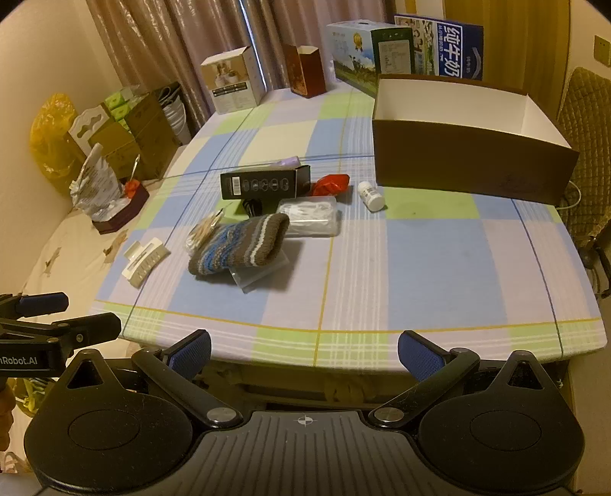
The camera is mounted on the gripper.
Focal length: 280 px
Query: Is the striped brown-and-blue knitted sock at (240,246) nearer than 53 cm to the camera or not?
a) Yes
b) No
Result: a
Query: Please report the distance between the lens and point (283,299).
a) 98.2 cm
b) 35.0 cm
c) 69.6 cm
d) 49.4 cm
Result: b
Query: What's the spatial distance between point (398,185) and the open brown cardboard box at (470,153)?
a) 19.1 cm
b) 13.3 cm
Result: b
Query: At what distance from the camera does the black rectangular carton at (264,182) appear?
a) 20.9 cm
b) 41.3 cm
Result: b
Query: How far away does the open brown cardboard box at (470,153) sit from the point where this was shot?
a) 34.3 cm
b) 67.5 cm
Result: a
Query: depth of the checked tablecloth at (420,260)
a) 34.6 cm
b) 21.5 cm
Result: a
